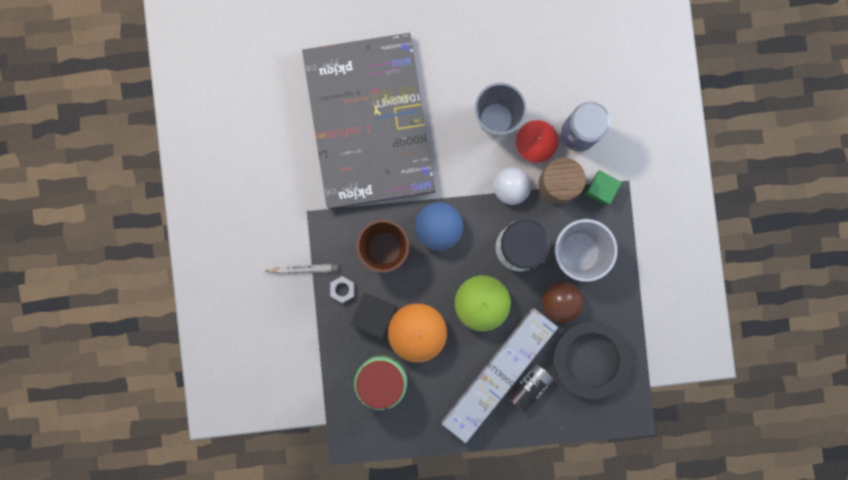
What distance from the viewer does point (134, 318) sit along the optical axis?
2.692 meters

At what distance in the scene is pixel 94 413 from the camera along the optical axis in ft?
8.808

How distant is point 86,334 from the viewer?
2.691m

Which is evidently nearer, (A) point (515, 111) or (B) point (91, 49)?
(A) point (515, 111)

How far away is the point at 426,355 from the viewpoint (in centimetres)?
184.8

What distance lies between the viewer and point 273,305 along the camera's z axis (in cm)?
191.3

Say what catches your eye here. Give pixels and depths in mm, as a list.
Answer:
- cube (373, 315): 1864 mm
- cup (500, 109): 1920 mm

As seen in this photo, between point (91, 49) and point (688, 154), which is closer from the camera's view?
point (688, 154)

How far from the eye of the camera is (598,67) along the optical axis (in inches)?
75.85

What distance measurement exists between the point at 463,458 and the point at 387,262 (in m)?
0.877

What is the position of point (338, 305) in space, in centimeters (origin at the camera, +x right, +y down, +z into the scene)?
(-12.0, 9.2, 191.2)

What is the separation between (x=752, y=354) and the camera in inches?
105.86

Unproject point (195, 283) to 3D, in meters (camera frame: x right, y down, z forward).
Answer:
(-0.321, 0.061, 1.914)

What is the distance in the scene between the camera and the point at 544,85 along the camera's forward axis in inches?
75.81

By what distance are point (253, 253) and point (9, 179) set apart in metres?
0.990

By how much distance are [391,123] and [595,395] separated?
0.471 metres

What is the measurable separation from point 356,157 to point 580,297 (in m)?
0.365

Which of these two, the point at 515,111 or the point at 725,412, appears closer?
the point at 515,111
